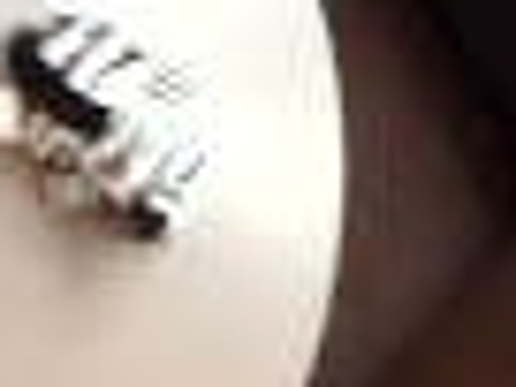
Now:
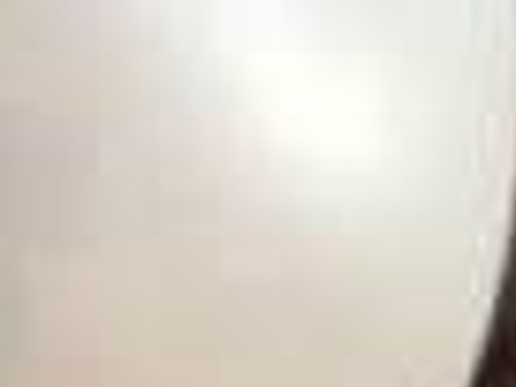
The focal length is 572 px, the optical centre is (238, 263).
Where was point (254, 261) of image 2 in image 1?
[204, 290]
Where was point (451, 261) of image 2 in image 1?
[301, 290]
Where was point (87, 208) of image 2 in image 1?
[134, 268]
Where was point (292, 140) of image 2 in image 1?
[220, 236]
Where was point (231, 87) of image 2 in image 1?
[193, 214]
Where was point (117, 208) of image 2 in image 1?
[147, 268]
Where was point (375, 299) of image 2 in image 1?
[261, 309]
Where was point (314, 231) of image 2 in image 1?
[231, 277]
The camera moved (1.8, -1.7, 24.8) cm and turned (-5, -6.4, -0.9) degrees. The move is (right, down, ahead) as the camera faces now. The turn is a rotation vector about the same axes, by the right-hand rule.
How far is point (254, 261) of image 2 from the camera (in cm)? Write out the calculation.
Same point in image 1: (204, 290)
Lens distortion: small
Corrected for the turn = (204, 290) rotated by (5, 6.4, 0.9) degrees = (268, 240)
Parallax in y = 240 - 261 = -21 px
Pixels from centre = 240 - 263 = -23 px
Depth = (focal length * move down - pixels from centre * move ahead) / parallax = (572 * (-1.7) - (-23) * 24.8) / (-21) = (-972.4 - (-570.4)) / (-21) = -402 / (-21) = 19.1 cm
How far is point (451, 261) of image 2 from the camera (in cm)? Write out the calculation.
Same point in image 1: (301, 290)
Lens distortion: too large to triangulate
Depth by eye ~ 23.7 cm
